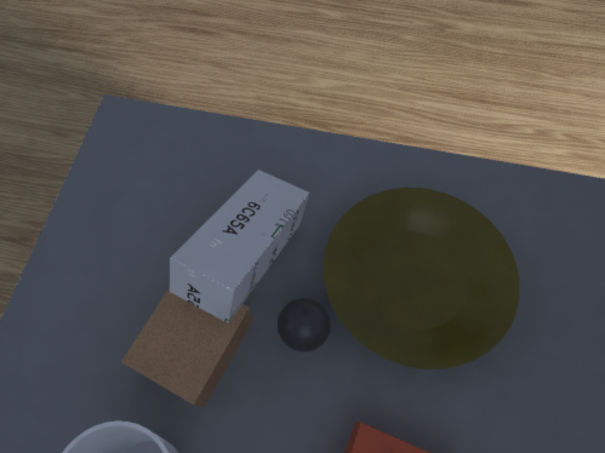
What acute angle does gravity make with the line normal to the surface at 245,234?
24°
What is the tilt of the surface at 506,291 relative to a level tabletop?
32°
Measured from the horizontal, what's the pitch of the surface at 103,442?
81°
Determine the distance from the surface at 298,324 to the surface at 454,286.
16 centimetres
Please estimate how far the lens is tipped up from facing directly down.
26°
